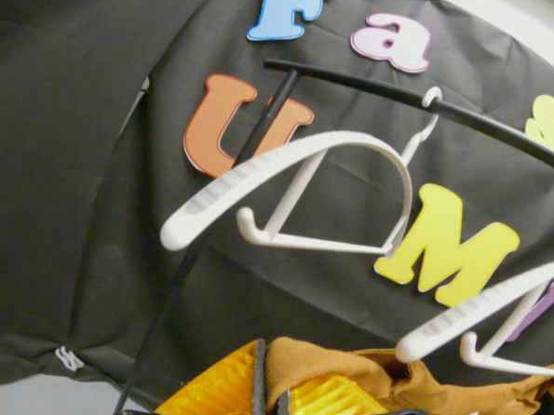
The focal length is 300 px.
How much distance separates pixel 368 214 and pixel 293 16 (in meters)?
0.691

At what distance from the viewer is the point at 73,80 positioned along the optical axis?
52.2 centimetres

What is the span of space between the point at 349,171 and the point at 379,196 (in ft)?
0.324

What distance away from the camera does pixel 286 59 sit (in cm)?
74.7

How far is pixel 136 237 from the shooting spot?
0.806 m

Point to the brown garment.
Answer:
(425, 397)

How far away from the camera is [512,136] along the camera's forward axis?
0.178 meters

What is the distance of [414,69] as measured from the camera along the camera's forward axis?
667mm

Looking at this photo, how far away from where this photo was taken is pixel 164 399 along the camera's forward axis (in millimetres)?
864

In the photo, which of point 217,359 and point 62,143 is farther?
point 217,359

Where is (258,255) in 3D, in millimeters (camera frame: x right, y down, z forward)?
(-46, 132, 723)

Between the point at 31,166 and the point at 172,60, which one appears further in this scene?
the point at 172,60

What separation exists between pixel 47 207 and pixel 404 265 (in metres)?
0.912

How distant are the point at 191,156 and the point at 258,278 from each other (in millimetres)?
390

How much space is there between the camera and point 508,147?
1.966ft

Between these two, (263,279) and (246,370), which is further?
(263,279)

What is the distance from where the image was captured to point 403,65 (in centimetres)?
67.4

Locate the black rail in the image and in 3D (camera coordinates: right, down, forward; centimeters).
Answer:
[499,127], at (17.9, -7.5, 18.6)

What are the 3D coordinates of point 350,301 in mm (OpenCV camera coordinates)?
(177, 260, 683)
